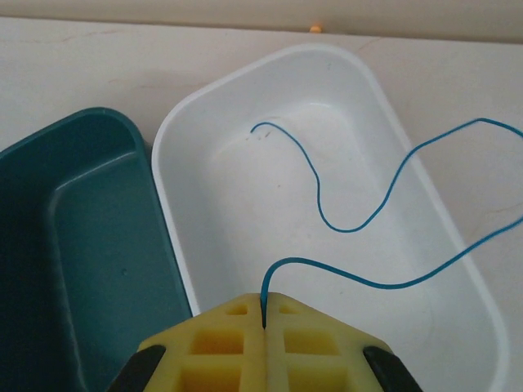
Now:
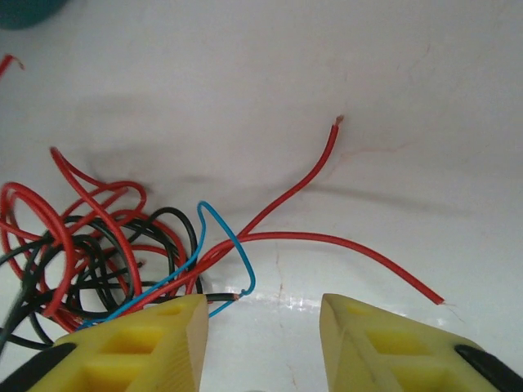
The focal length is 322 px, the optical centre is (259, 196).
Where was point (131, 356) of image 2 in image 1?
on the gripper
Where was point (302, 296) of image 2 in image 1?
out of view
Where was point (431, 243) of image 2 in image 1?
out of view
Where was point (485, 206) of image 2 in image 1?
out of view
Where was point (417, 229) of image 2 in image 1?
out of view
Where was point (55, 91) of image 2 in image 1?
out of view
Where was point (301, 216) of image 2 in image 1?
out of view
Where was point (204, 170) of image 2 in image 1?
out of view
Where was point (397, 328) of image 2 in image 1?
on the gripper
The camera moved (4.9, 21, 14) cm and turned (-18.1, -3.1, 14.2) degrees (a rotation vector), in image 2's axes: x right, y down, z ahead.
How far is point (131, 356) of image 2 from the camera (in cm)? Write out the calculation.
In image 1: it moves with the camera, so can't triangulate
Estimated depth ≈ 6.0 cm
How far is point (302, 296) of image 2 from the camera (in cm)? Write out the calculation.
In image 1: out of view, so can't triangulate
Estimated depth ≈ 16.9 cm
